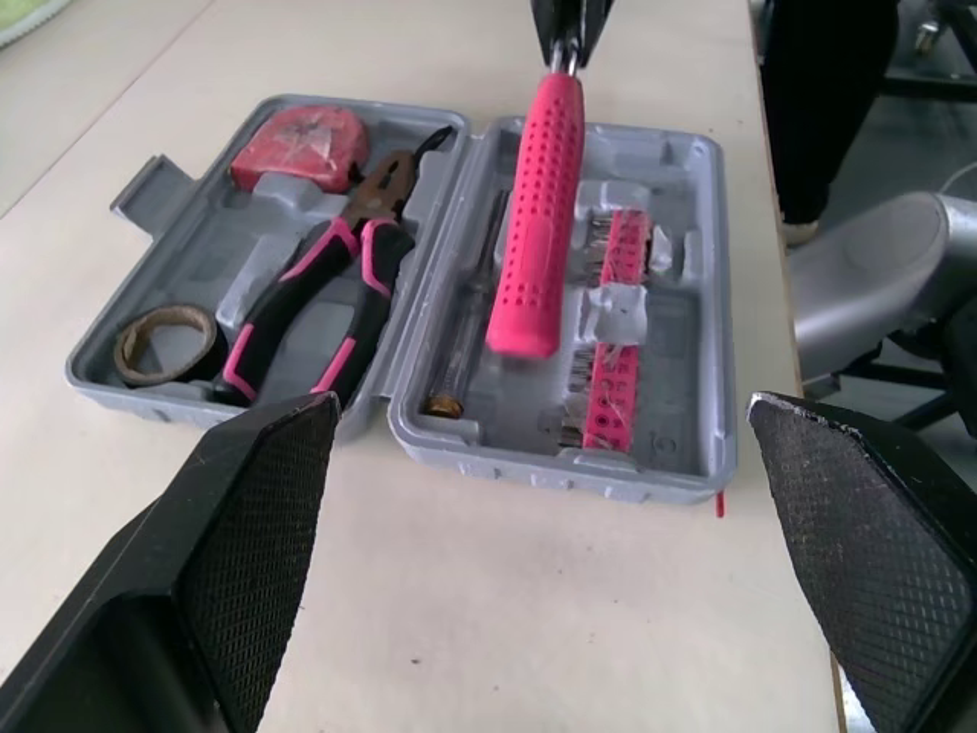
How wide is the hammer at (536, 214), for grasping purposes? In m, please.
Around 0.022 m across.
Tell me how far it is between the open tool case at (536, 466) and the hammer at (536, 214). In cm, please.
~8.5 cm
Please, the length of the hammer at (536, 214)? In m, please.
around 0.105 m
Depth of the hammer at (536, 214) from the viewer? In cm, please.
20.5 cm or so.
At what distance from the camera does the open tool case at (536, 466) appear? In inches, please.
Close to 7.9 in.
